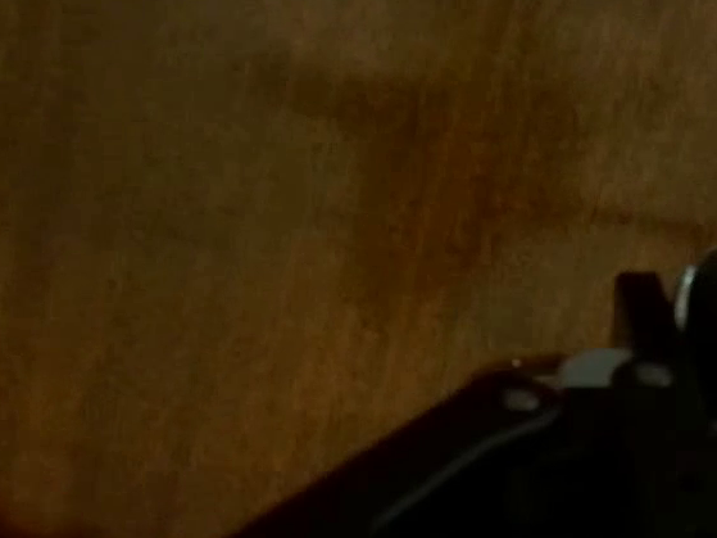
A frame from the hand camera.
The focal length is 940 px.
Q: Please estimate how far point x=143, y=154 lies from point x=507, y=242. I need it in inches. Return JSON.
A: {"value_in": 4.9}
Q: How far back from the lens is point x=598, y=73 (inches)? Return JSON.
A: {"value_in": 12.2}
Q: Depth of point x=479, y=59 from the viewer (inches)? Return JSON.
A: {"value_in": 12.2}
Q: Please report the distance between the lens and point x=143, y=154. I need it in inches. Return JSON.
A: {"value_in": 12.7}
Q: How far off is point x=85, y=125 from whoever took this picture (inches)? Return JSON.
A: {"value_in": 12.6}
